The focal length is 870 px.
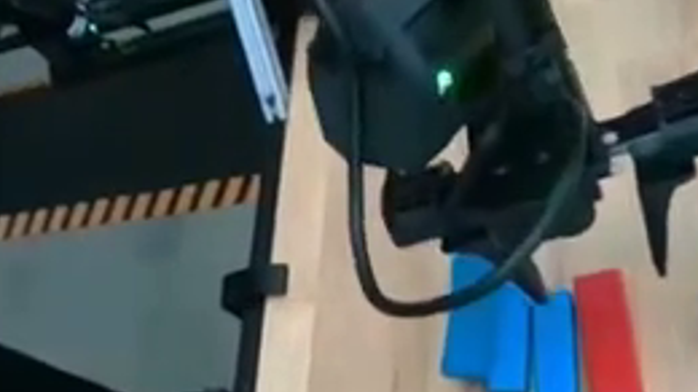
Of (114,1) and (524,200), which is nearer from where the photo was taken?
(524,200)

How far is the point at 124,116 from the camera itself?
7.891 feet

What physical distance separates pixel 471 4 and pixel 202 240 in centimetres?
172.8

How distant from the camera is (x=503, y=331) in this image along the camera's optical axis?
1.794ft

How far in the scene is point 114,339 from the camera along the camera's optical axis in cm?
200.2

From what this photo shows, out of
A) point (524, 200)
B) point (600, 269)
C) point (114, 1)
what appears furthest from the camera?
point (114, 1)

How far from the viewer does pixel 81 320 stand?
208.2 cm

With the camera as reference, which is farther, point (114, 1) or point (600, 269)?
point (114, 1)

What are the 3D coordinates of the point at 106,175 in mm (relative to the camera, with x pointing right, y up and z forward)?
(-630, 47, 2310)

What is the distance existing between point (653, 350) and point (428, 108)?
0.264 m

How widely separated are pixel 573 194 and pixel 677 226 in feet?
0.680

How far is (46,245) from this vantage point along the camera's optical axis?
2.277 m

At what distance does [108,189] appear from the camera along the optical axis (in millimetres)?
2280

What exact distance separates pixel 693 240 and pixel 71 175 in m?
2.074

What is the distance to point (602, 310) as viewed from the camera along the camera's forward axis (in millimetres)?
536

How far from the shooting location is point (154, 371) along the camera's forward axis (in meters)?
1.901

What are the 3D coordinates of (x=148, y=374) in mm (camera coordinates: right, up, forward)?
(-438, -396, 1904)

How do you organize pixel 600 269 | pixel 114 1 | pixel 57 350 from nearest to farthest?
pixel 600 269 < pixel 114 1 < pixel 57 350

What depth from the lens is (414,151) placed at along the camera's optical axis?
35.5 cm

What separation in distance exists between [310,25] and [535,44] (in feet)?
1.436

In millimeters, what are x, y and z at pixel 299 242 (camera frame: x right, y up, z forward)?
(-38, -38, 689)

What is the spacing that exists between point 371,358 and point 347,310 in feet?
0.152
